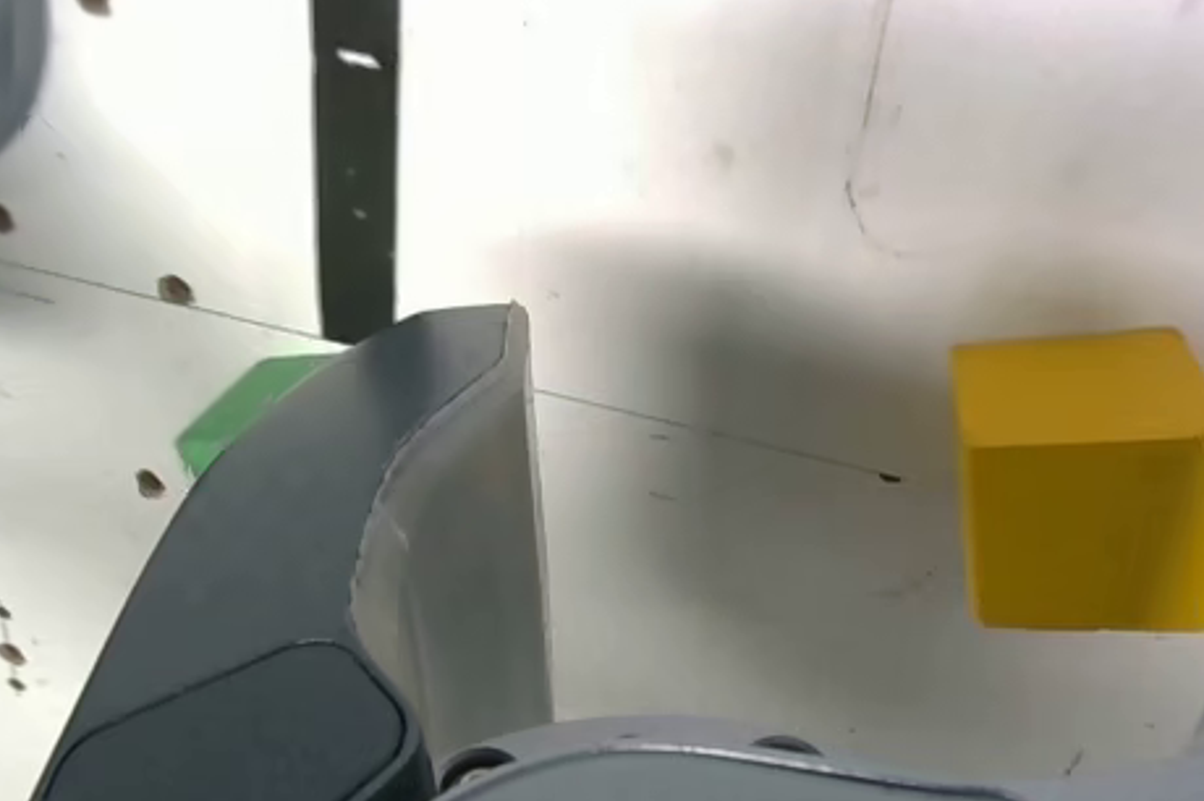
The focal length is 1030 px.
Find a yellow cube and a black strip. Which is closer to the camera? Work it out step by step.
Yellow cube: at (1095, 435), depth ≈ 16.6 cm
Black strip: at (375, 9), depth ≈ 20.5 cm
Depths: 16.6 < 20.5
Closer: yellow cube
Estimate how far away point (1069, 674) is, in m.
0.236
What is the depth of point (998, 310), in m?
0.199
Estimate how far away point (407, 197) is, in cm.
22.4
